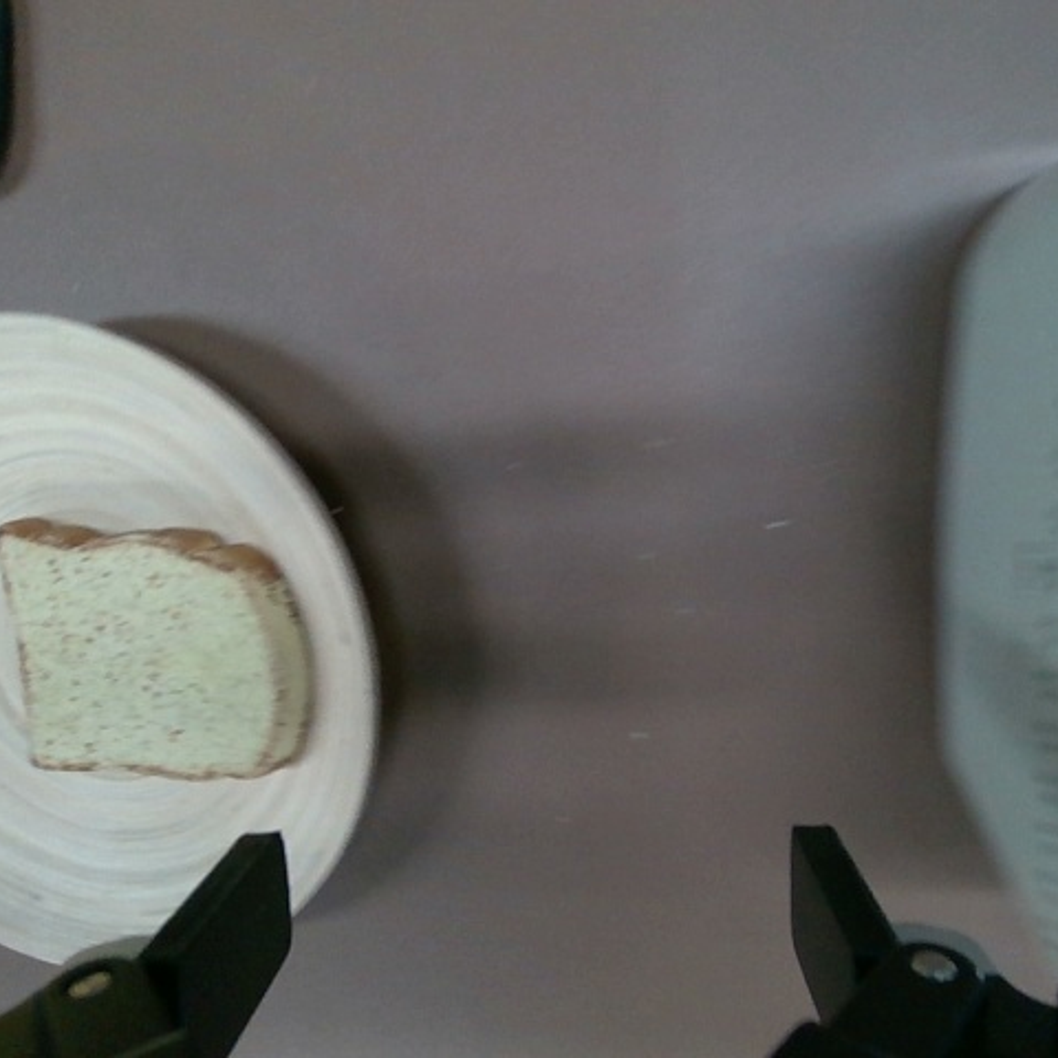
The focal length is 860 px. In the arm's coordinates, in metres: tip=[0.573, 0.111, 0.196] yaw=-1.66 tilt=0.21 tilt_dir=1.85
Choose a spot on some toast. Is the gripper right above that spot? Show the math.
Toast: pixel (153, 649)
Going straight down, the gripper lands at: (658, 584)
Offset right in the picture ≈ -0.216 m
Offset up in the picture ≈ -0.028 m
Picture right, in the arm's axes = (cos(yaw), sin(yaw)) = (cos(-1.66), sin(-1.66)) = (-0.089, -0.996)
Picture up, in the arm's axes = (-sin(yaw), cos(yaw)) = (0.996, -0.089)
Move = offset right * picture right + offset up * picture up = -0.216 * (-0.089, -0.996) + (-0.028) * (0.996, -0.089) = (-0.009, 0.218) m
New position = tip + move = (0.573, 0.111) + (-0.009, 0.218) = (0.564, 0.329) m
Distance to move = sqrt((-0.009)^2 + 0.218^2) = 0.218 m
Lined up (within 0.02 m)? 0.218 >= 0.02, so no
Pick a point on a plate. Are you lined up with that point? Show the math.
Plate: pixel (20, 397)
Going straight down, the gripper lands at: (658, 584)
Offset right in the picture ≈ -0.266 m
Offset up in the picture ≈ 0.081 m
Picture right, in the arm's axes = (cos(yaw), sin(yaw)) = (cos(-1.66), sin(-1.66)) = (-0.089, -0.996)
Picture up, in the arm's axes = (-sin(yaw), cos(yaw)) = (0.996, -0.089)
Move = offset right * picture right + offset up * picture up = -0.266 * (-0.089, -0.996) + 0.081 * (0.996, -0.089) = (0.104, 0.258) m
New position = tip + move = (0.573, 0.111) + (0.104, 0.258) = (0.677, 0.369) m
Distance to move = sqrt(0.104^2 + 0.258^2) = 0.278 m
Lined up (within 0.02 m)? 0.278 >= 0.02, so no
